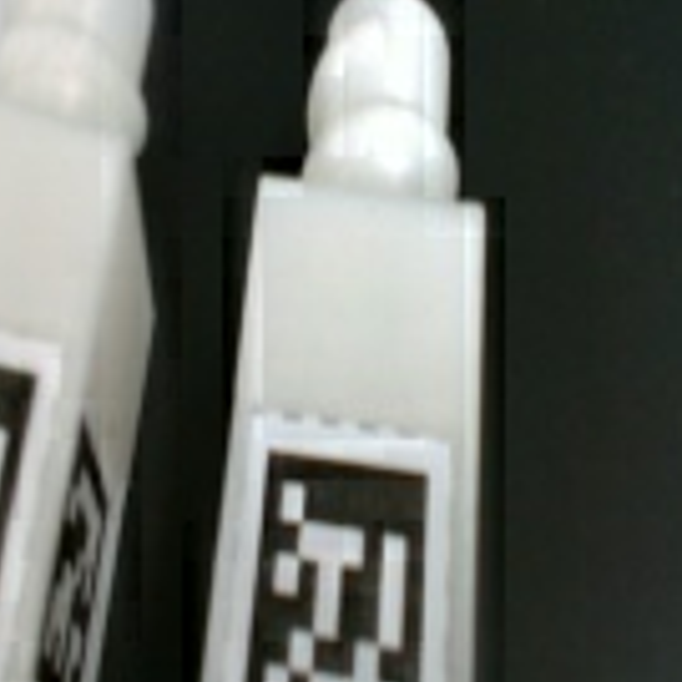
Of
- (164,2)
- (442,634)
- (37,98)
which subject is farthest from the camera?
(164,2)

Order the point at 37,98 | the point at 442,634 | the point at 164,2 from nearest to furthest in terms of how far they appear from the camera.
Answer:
the point at 442,634 → the point at 37,98 → the point at 164,2

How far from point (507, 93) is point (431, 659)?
0.076 metres

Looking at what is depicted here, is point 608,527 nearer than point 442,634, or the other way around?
point 442,634

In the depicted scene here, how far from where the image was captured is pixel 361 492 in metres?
0.094

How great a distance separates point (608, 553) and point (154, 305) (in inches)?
3.08

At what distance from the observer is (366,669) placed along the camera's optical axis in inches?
3.48

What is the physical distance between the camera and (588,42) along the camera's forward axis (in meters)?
0.148

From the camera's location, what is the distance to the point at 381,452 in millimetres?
95

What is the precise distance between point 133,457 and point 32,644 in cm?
3.8

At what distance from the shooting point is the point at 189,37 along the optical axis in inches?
6.00

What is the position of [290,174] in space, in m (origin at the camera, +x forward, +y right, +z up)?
(0.143, -0.009, 0.017)

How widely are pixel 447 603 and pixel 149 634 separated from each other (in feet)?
0.175

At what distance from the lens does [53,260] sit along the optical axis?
105mm

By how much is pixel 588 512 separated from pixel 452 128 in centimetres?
4.5

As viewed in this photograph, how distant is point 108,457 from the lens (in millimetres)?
116

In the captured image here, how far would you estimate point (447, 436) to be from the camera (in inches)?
3.75

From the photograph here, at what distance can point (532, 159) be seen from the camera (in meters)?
0.142

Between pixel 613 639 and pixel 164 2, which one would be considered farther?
pixel 164 2

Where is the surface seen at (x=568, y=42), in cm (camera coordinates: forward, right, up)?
(14.8, 4.2, 3.1)

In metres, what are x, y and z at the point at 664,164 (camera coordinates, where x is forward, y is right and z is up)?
(0.141, 0.057, 0.018)

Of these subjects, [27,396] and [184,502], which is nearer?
[27,396]
